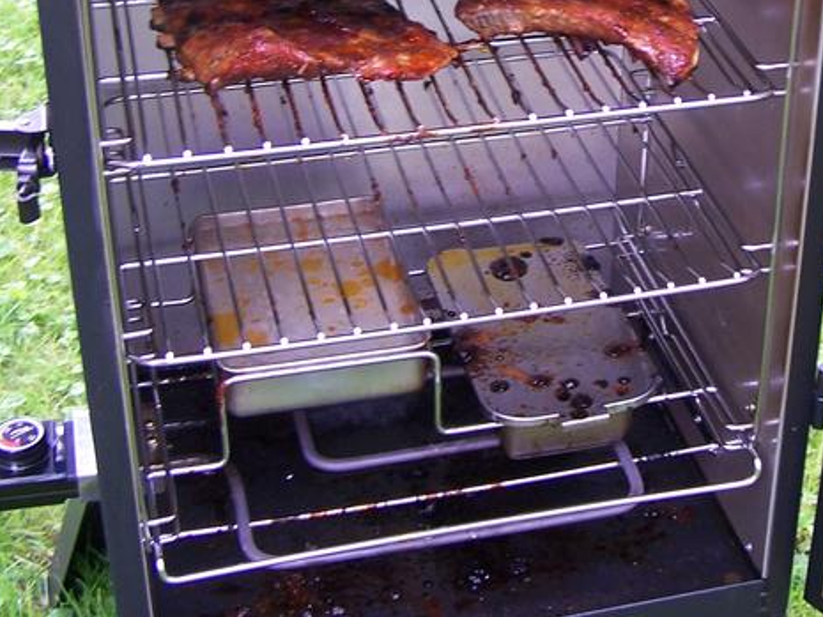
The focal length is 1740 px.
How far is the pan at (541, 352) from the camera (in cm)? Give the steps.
Edges: (509, 244), (593, 448)
Actual span ≈ 15.0 cm
Span in pixels = √((593 - 509)² + (448 - 244)²) = 221 px
Depth = focal length × actual span / span in pixels = 1740 × 15.0 / 221 = 118.1 cm
